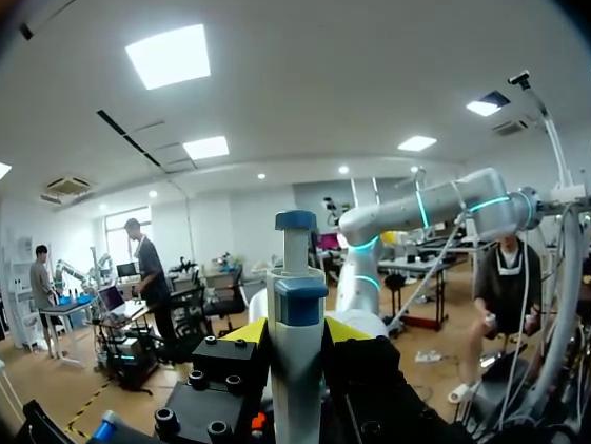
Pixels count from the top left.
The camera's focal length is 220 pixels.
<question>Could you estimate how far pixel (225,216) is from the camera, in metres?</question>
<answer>5.11</answer>
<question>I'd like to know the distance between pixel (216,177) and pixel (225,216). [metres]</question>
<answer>1.27</answer>
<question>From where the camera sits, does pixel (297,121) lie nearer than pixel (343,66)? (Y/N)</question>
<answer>N</answer>
